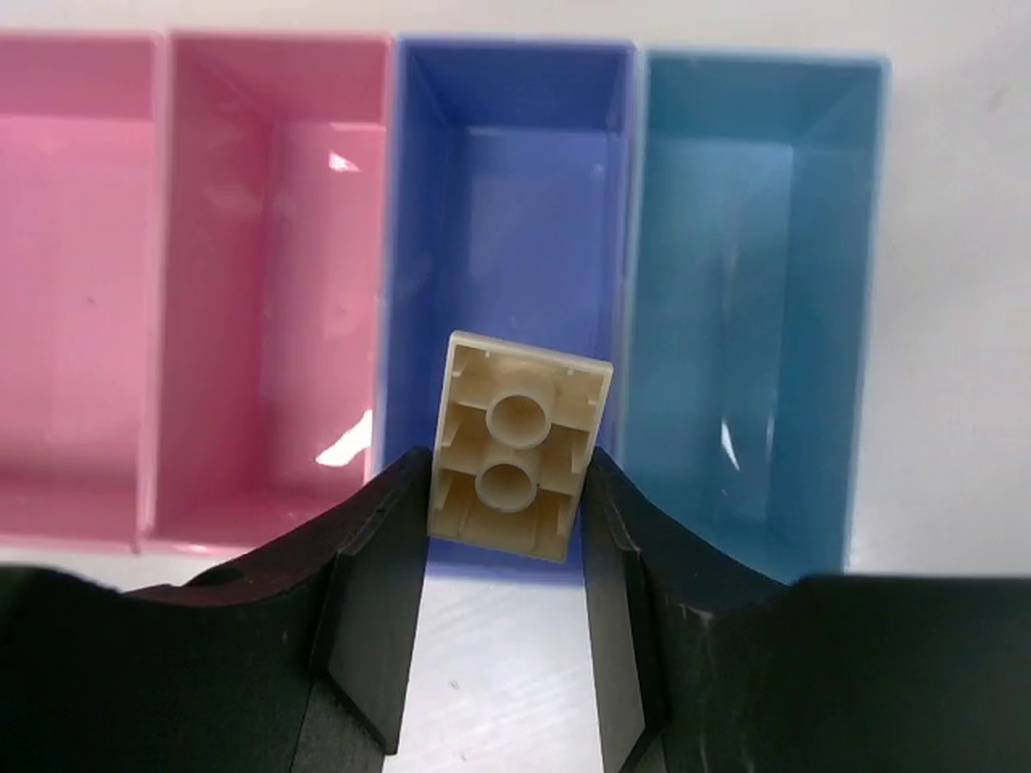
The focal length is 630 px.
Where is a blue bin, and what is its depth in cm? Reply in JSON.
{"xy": [761, 152], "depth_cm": 25.6}
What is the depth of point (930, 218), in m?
0.257
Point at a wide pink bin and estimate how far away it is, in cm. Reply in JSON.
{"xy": [190, 177], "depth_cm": 21.2}
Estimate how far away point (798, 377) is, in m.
0.239
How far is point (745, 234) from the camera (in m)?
0.258
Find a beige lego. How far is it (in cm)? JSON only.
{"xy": [521, 406], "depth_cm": 13.1}
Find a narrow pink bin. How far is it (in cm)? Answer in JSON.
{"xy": [76, 95], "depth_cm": 24.5}
